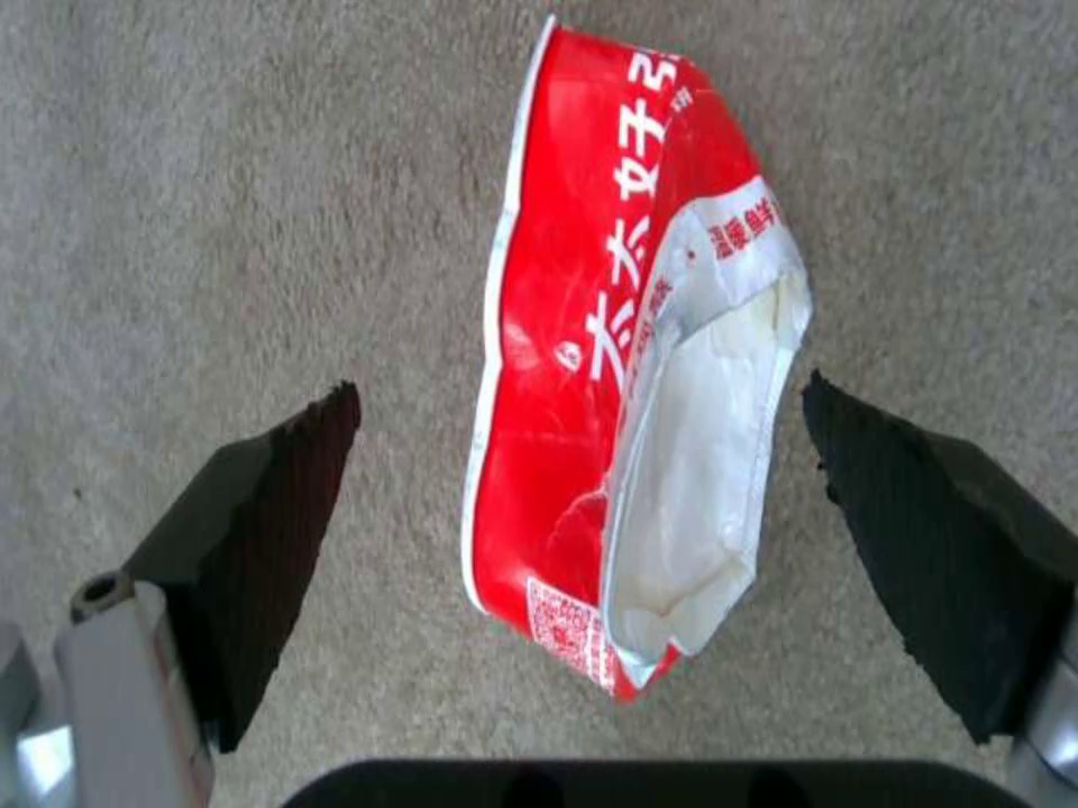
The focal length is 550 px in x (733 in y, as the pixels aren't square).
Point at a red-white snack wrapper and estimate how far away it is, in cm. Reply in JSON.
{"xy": [649, 306], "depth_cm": 13.3}
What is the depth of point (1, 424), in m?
0.385
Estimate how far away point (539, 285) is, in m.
0.188
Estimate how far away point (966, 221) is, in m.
0.154
